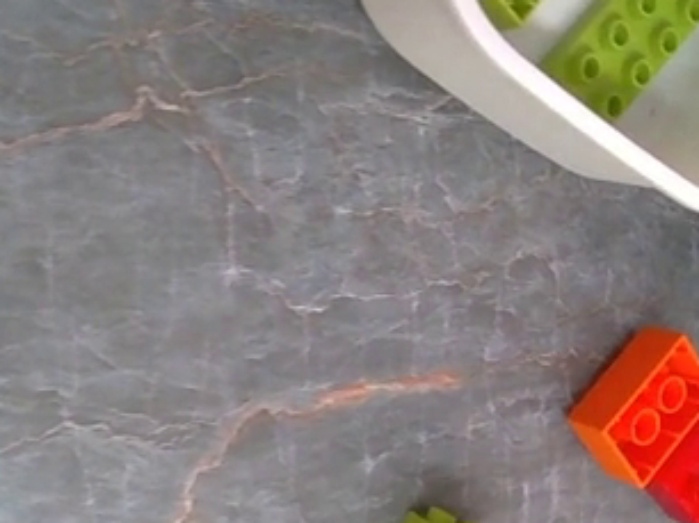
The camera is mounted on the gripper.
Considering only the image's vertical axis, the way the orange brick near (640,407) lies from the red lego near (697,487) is up.
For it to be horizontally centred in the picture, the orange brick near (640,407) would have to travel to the left.
